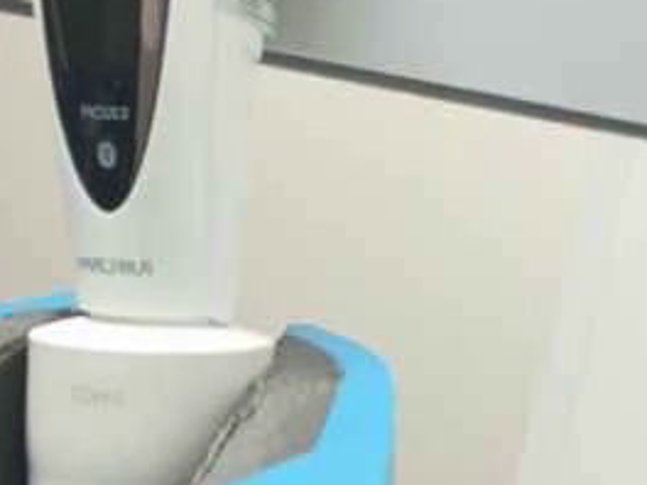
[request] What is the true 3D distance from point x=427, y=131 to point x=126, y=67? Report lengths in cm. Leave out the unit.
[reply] 82.1
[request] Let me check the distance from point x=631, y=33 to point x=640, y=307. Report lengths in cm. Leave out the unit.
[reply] 22.9
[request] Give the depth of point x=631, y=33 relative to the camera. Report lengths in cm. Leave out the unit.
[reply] 17.2
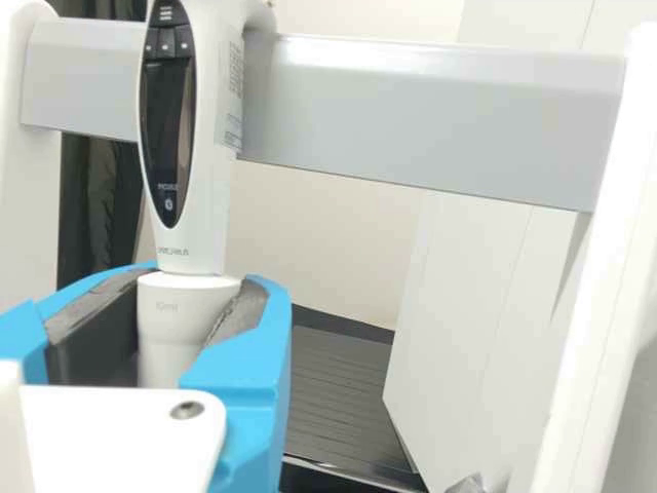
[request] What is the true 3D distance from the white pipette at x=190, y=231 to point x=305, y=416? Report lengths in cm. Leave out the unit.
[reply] 44.7
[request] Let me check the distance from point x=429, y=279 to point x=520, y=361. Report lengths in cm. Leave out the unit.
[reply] 13.5
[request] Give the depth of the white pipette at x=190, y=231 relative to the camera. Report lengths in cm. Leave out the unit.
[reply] 12.1
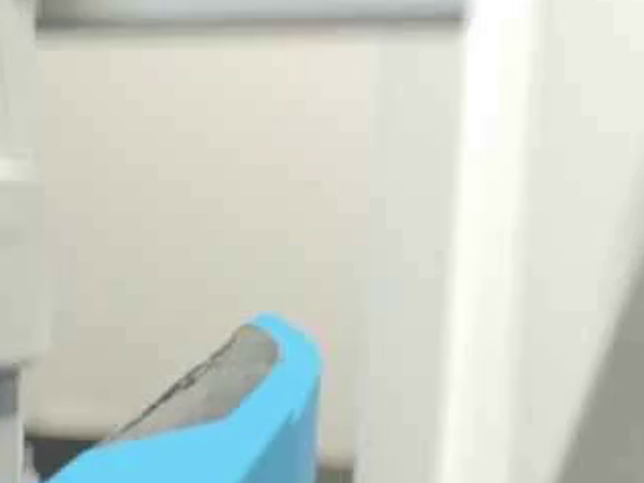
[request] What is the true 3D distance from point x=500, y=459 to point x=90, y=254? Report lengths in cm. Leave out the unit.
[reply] 95.8
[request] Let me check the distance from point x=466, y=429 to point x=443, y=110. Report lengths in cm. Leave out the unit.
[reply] 23.4
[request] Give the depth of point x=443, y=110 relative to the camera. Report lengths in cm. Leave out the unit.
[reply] 42.6
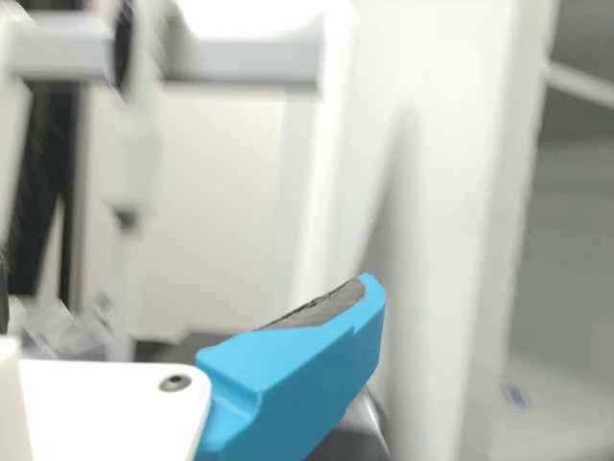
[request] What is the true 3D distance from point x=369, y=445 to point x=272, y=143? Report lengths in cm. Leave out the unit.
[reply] 88.4
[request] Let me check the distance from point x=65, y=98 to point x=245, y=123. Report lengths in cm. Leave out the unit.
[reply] 44.1
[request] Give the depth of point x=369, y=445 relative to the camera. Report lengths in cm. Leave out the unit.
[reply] 25.7
